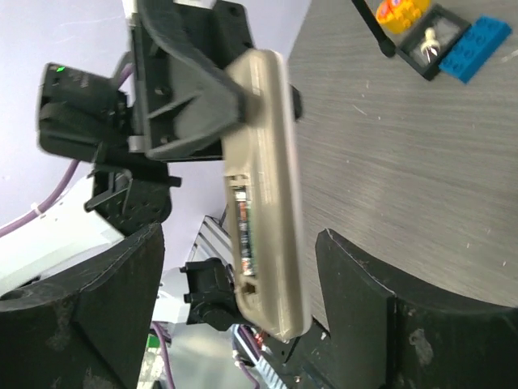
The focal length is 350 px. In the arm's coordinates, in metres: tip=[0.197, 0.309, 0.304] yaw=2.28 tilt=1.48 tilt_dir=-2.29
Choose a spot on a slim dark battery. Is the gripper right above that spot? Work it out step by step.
Slim dark battery: pixel (243, 202)
Going straight down, the gripper lands at: (260, 241)
Gap right in the image ≈ -0.003 m
Gap up in the image ≈ 0.020 m
Image right, in the arm's axes = (cos(yaw), sin(yaw)) = (cos(2.28), sin(2.28)) = (-0.651, 0.759)
Image up, in the arm's axes = (-sin(yaw), cos(yaw)) = (-0.759, -0.651)
Move = gap right × image right + gap up × image up = -0.003 × (-0.651, 0.759) + 0.020 × (-0.759, -0.651) = (-0.013, -0.015) m
New position = tip + move = (0.197, 0.309) + (-0.013, -0.015) = (0.184, 0.294) m
Distance to move = √((-0.013)² + (-0.015)²) = 0.01985 m
Lined up (within 0.02 m)? 0.01985 < 0.02, so yes
